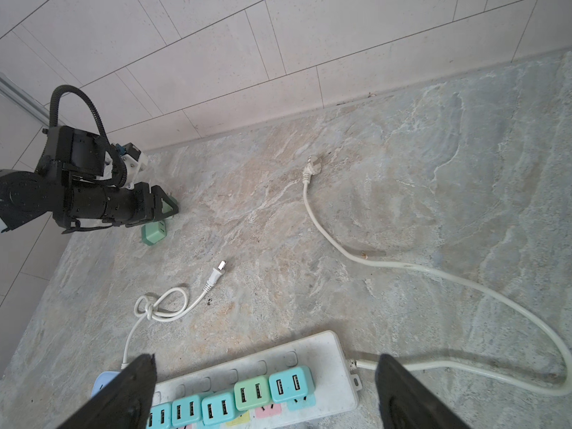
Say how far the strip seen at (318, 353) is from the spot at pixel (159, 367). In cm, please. ~27.7 cm.
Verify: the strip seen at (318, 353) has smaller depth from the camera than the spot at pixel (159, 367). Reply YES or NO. YES.
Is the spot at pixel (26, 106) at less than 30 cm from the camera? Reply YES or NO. NO.
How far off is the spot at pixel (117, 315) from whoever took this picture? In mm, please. ~451 mm.
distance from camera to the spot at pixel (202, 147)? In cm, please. ~61.3 cm.
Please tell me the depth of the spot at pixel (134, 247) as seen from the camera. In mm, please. ~529 mm.
